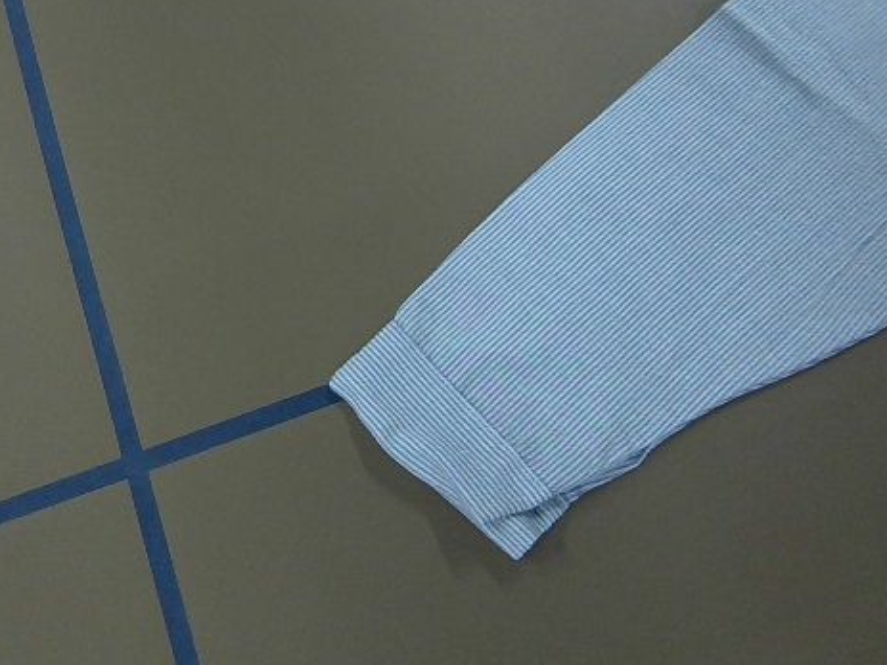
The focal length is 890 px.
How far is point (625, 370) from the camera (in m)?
0.417
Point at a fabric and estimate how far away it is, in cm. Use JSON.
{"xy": [755, 209], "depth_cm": 44.2}
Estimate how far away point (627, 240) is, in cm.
43.9
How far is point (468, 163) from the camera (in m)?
0.454
